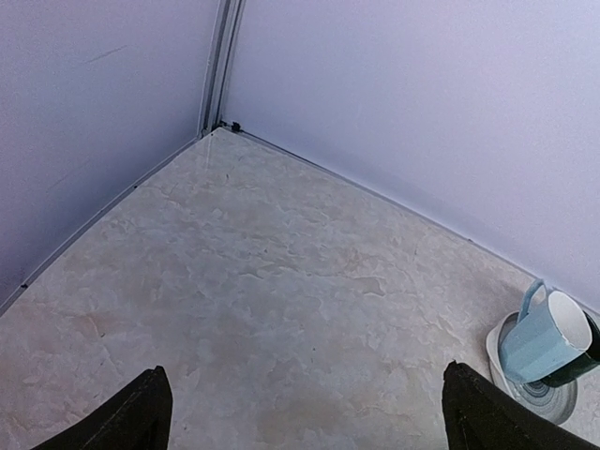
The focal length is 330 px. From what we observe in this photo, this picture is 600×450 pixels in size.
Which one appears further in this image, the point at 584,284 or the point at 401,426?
the point at 584,284

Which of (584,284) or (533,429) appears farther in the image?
(584,284)

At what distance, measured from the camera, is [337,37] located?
0.452m

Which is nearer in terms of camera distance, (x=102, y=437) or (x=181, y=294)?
(x=102, y=437)

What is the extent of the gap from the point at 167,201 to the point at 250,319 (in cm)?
19.6

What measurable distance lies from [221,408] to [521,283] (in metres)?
0.529

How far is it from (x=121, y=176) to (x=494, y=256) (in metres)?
0.635

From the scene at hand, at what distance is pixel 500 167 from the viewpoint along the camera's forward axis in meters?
0.474

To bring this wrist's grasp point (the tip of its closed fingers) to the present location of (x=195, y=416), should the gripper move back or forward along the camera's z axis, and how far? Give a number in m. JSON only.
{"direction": "forward", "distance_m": 0.146}

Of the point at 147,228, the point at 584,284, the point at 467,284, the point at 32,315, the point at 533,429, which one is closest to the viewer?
the point at 533,429

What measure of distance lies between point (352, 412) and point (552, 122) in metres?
0.495

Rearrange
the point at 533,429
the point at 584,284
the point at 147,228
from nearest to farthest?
the point at 533,429 → the point at 147,228 → the point at 584,284

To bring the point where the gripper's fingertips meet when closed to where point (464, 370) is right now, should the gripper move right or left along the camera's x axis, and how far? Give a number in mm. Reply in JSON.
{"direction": "right", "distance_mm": 46}

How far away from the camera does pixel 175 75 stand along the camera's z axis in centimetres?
44.5

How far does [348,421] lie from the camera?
0.273 m

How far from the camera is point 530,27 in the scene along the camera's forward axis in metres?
0.330

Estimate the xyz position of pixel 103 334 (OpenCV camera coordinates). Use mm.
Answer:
(-186, 103, 263)

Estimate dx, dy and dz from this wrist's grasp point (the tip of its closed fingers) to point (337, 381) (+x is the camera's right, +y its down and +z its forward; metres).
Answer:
(0.034, 0.103, 0.207)

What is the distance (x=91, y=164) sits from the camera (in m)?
0.360

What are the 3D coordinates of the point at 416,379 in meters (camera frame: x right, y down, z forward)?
(0.127, 0.169, 0.323)

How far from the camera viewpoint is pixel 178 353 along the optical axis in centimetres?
27.7

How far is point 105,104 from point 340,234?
35.5 centimetres

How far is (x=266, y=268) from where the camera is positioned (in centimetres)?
37.9

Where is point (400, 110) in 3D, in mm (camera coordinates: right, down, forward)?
(158, -182, 487)

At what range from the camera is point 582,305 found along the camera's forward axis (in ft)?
1.725

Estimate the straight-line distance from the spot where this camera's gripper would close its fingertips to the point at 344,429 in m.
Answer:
0.224

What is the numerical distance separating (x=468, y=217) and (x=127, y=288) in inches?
21.53
